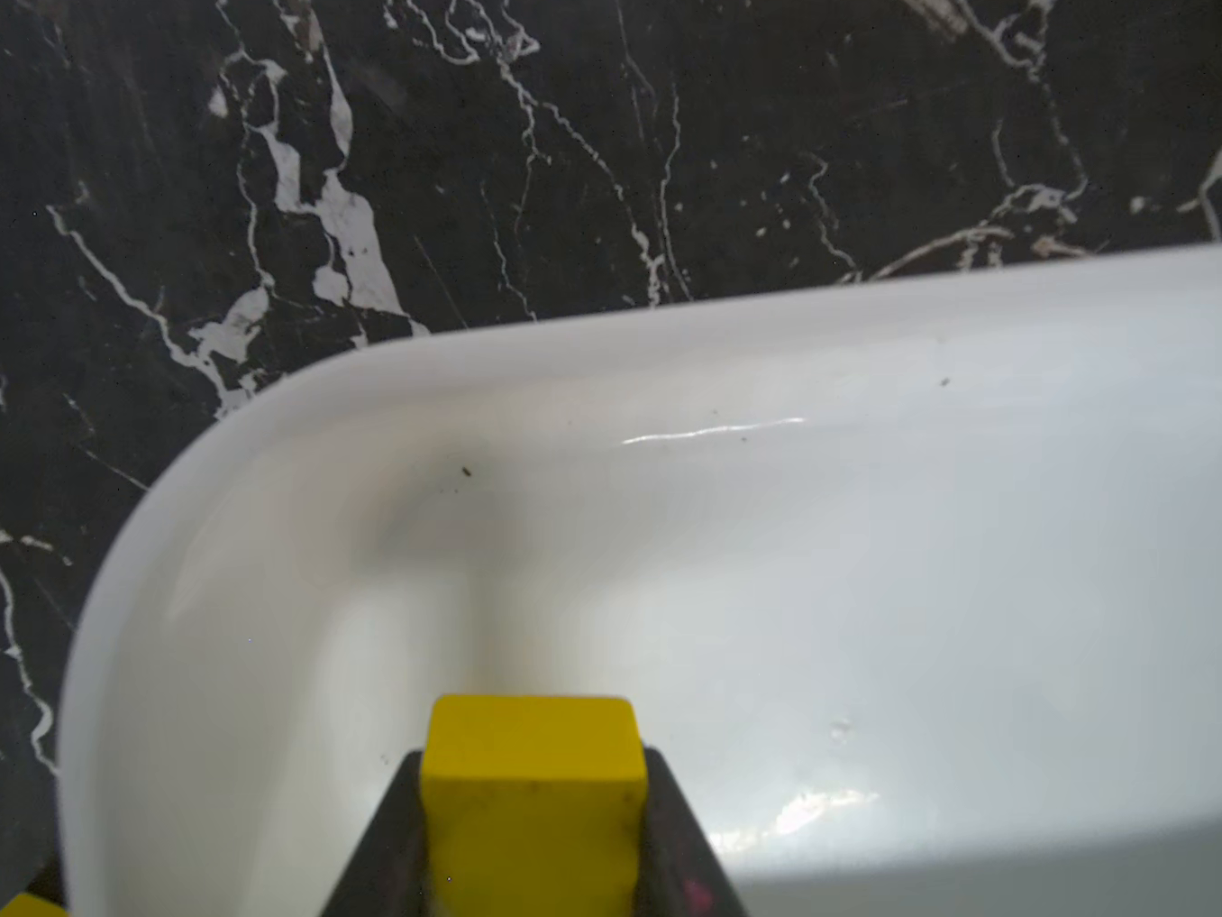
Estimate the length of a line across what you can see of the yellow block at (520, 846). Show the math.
Physical size ≈ 2.6 cm
Edges: (428, 846), (638, 846)
Apparent size = 638 - 428 = 210 px
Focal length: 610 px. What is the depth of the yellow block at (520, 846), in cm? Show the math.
Depth = focal length × physical size / apparent size = 610 × 2.6 / 210 = 7.6 cm
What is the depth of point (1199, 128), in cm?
12.7
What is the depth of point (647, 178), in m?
0.130
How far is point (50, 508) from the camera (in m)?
0.136
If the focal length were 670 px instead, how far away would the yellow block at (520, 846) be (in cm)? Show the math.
Depth = focal length × physical size / apparent size = 670 × 2.6 / 210 = 8.3 cm
